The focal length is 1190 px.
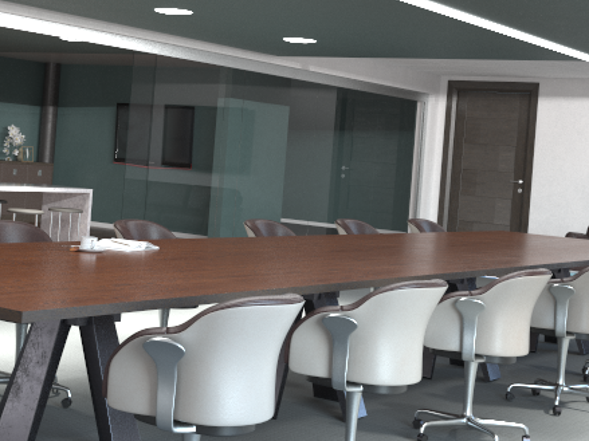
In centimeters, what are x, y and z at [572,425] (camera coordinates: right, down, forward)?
(128, 95, 576)

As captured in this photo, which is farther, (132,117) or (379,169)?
(379,169)

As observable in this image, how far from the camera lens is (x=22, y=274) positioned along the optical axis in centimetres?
375

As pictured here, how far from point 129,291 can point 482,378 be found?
12.0 ft

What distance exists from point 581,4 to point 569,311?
1.56 meters

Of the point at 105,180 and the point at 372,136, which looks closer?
the point at 372,136

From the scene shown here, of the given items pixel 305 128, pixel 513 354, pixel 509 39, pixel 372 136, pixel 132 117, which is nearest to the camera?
pixel 513 354

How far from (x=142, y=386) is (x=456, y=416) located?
88.3 inches

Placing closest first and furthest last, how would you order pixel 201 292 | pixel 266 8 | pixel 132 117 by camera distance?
pixel 201 292
pixel 266 8
pixel 132 117

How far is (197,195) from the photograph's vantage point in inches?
390

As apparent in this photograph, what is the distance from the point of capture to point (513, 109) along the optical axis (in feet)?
43.2

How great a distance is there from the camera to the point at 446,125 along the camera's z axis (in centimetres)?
1352

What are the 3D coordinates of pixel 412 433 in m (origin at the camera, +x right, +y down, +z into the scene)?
(0.50, 0.91, 5.25)

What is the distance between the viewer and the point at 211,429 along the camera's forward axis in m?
3.31

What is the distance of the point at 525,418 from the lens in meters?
5.81

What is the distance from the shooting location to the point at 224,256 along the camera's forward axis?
16.5 feet

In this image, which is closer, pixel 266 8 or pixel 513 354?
pixel 513 354

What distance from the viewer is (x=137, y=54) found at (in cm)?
906

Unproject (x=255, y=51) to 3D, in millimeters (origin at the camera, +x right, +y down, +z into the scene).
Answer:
(-334, -1454, 10196)

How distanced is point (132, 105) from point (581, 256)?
3697mm

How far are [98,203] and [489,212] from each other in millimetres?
5549

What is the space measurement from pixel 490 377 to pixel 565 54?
303 centimetres

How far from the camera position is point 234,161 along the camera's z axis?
1032cm
